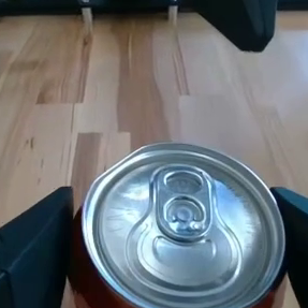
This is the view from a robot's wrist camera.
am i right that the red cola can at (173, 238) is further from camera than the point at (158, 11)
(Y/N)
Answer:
N
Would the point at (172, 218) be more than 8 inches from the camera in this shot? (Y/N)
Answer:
N
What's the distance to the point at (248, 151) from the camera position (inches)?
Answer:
11.1 inches
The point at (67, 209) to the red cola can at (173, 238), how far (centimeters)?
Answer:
2.8 centimeters
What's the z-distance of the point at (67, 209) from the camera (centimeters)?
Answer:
9.2 centimeters
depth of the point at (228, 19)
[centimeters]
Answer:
13.5 centimeters
